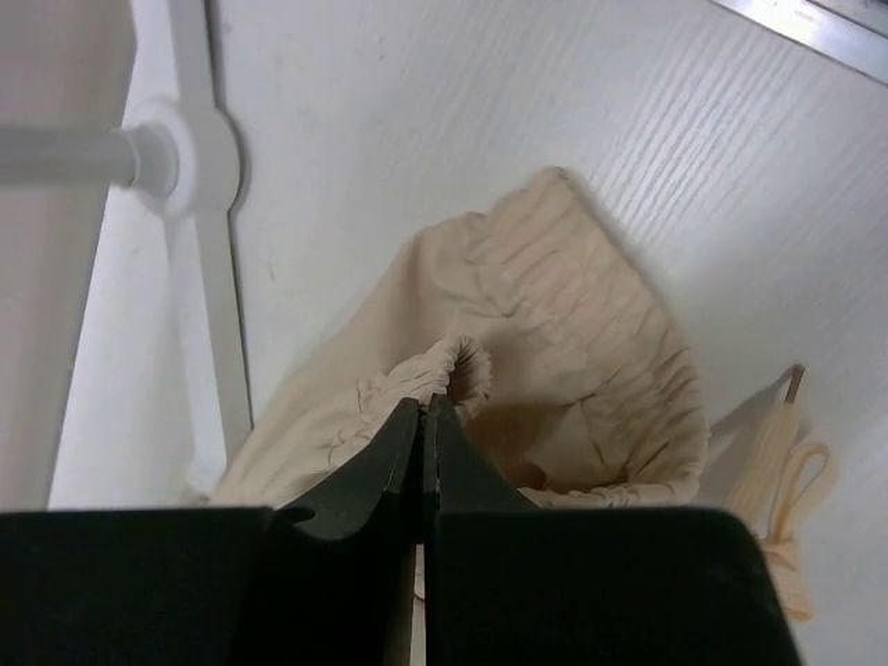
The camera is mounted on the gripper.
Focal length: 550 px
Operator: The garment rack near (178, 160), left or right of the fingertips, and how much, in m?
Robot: Left by 0.122m
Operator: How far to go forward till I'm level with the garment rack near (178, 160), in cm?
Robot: 15.0cm
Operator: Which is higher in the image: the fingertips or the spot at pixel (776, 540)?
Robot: The fingertips
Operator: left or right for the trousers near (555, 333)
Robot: Right
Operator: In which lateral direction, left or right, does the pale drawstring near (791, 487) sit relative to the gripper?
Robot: Right
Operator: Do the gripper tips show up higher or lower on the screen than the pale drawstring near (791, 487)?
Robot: Higher
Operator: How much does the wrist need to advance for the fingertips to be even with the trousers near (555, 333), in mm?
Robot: 53mm
